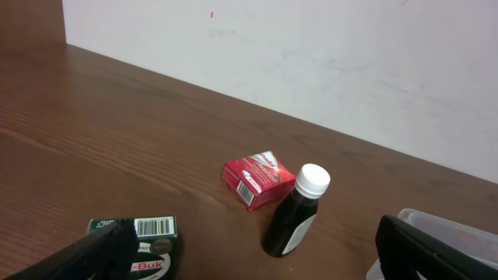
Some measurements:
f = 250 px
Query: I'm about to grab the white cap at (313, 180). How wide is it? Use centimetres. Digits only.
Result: 3.0
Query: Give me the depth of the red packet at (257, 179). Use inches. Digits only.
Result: 13.1
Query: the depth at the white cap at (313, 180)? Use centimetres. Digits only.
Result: 24.1
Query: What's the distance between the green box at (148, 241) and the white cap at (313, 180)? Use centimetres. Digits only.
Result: 15.3
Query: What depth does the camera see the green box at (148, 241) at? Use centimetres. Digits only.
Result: 20.1
